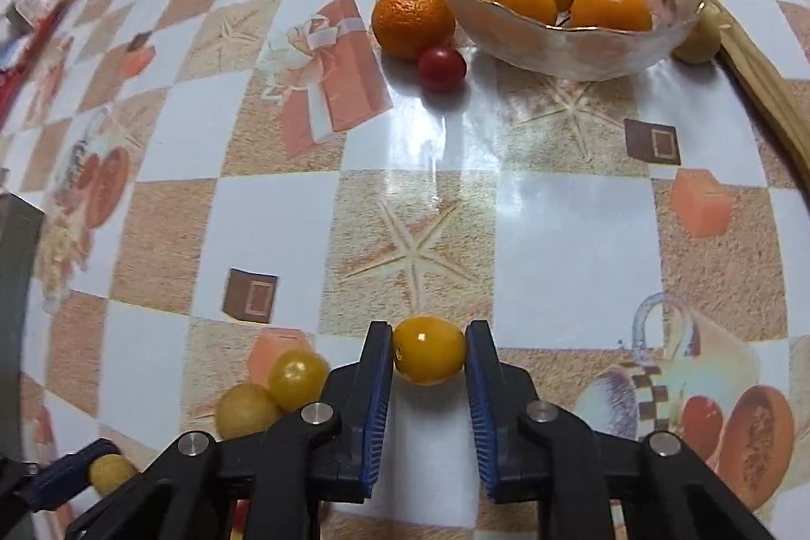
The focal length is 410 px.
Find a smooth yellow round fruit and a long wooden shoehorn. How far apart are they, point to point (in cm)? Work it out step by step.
Smooth yellow round fruit: pixel (430, 347), depth ≈ 11.5 cm
Long wooden shoehorn: pixel (764, 87), depth ≈ 13.7 cm
Gap in the image plane ≈ 18.9 cm
Depth gap = 13.7 - 11.5 = 2.2 cm
Distance = sqrt(gap in the image plane^2 + depth gap^2) = sqrt(18.9^2 + 2.2^2) = 19.0 cm
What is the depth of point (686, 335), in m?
0.124
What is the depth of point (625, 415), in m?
0.119
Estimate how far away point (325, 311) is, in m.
0.148
